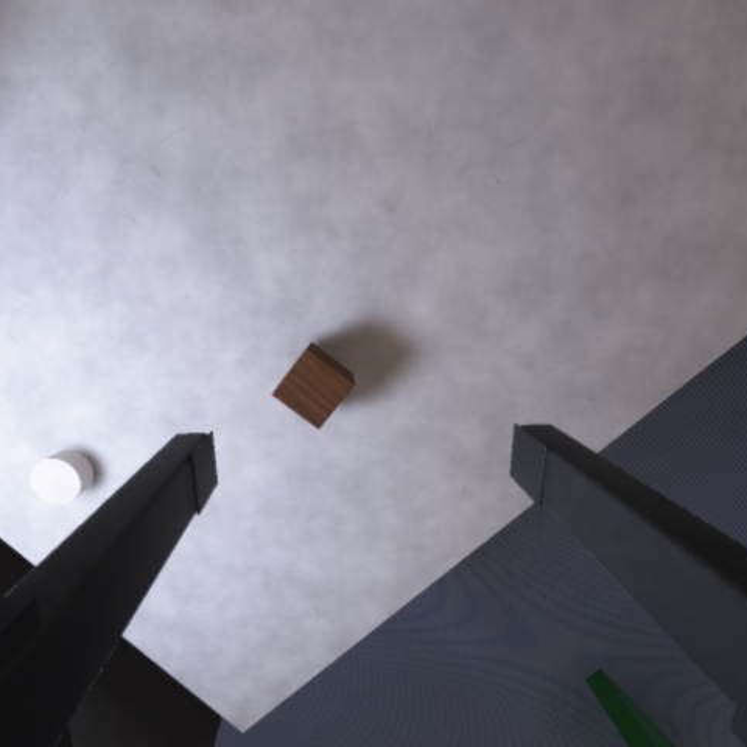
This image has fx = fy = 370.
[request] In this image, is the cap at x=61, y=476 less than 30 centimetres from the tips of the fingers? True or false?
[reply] False
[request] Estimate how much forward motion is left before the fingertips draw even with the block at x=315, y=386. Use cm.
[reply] 22 centimetres
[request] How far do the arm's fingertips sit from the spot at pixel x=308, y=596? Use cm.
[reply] 42 centimetres
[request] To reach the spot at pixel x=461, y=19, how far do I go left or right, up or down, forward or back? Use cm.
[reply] Right: 11 centimetres, up: 31 centimetres and forward: 29 centimetres
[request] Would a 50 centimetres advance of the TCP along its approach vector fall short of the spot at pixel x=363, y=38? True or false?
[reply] False
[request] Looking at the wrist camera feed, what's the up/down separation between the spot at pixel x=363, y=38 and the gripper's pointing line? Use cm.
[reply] Up: 29 centimetres
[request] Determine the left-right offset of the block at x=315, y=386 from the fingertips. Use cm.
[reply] Left: 3 centimetres
